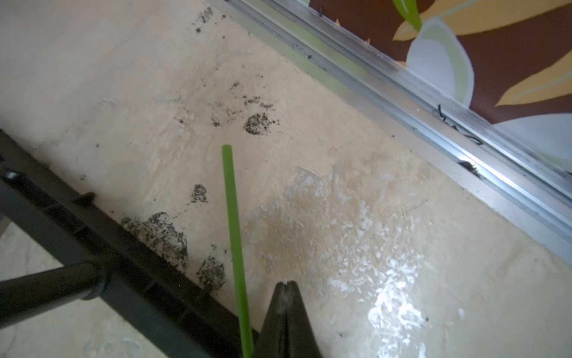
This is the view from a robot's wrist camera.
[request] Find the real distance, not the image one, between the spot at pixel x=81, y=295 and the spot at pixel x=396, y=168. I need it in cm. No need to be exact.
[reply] roughly 18 centimeters
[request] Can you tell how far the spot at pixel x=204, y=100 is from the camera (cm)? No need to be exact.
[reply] roughly 15 centimeters
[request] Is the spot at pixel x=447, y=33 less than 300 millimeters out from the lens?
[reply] yes
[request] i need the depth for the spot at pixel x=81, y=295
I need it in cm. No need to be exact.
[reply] roughly 10 centimeters
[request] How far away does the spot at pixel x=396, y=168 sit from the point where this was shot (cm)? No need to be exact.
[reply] roughly 13 centimeters
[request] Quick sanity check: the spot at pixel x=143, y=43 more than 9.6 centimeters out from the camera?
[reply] yes
